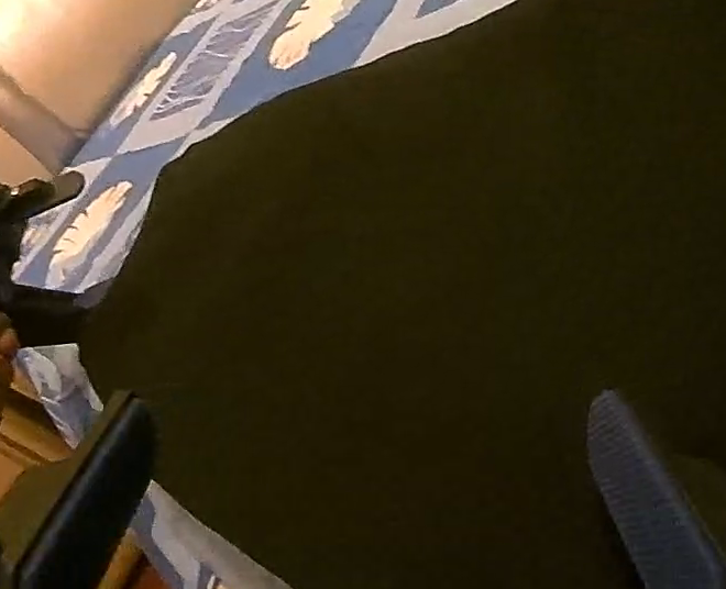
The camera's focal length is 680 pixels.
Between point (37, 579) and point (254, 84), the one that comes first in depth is point (37, 579).
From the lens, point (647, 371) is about 142 millimetres away.
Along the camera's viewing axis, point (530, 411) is 159 millimetres out.
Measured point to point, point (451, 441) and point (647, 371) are 53 millimetres apart.
